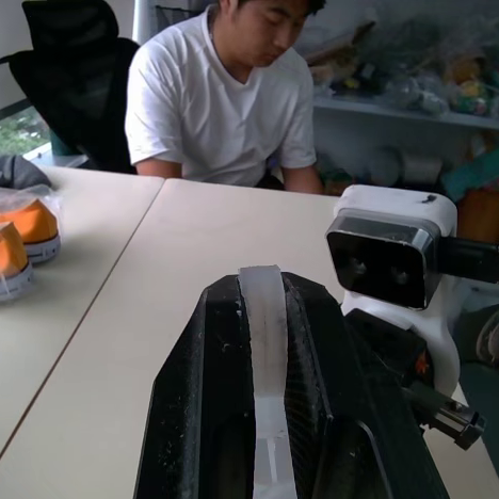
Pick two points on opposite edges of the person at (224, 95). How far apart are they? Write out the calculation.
True span ~ 43.1 cm
Endpoints: (127, 94), (313, 96)
Apparent span = sqrt((313 - 127)**2 + (96 - 94)**2) = 186 px
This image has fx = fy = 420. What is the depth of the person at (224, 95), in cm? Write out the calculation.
Distance = focal length * true span / apparent span = 420 * 43.1 / 186 = 97.3 cm
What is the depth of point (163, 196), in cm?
68.9
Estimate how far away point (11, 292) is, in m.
0.435
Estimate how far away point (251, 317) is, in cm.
8.4
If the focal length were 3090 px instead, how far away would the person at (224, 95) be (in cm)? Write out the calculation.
Distance = focal length * true span / apparent span = 3090 * 43.1 / 186 = 716.0 cm
